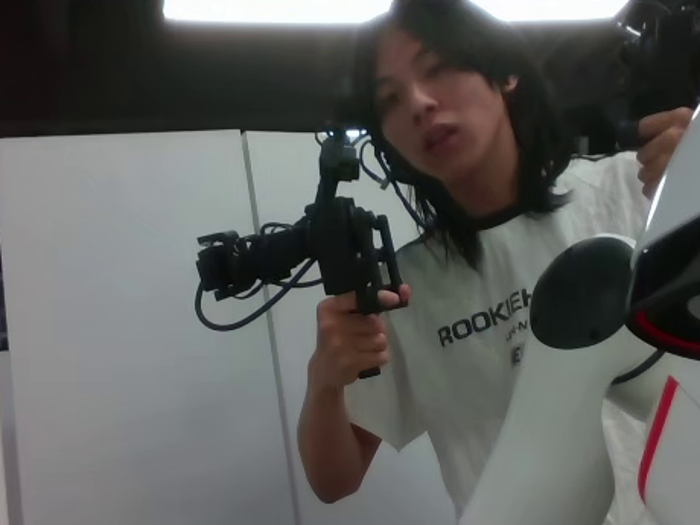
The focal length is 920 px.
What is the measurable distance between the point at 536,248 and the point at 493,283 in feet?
0.206

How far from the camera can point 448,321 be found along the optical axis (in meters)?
1.078

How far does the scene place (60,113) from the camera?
5064mm

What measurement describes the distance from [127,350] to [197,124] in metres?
3.760

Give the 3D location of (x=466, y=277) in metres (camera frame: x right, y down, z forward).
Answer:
(0.136, 0.018, 1.077)

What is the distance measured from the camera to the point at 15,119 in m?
4.965

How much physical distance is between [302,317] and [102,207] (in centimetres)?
36.7

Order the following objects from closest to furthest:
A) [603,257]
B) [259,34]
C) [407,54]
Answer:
[603,257], [407,54], [259,34]

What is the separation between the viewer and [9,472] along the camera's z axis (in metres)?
1.339

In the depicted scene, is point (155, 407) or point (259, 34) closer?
point (155, 407)

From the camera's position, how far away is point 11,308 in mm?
1399

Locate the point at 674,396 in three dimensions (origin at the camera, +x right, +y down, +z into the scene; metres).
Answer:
(0.139, 0.058, 0.398)

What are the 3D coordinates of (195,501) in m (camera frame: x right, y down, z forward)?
(-0.235, 0.364, 1.412)

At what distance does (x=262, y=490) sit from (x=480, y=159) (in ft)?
2.341

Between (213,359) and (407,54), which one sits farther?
(213,359)

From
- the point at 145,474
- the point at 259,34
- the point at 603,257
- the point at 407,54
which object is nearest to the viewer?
the point at 603,257

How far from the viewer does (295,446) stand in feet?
4.881

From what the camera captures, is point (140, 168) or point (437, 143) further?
point (140, 168)

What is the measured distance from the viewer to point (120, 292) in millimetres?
1459

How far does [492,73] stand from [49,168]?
0.797 meters

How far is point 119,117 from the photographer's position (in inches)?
201.28

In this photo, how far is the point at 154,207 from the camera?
4.968 feet

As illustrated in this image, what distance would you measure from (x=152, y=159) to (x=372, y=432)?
0.683 metres
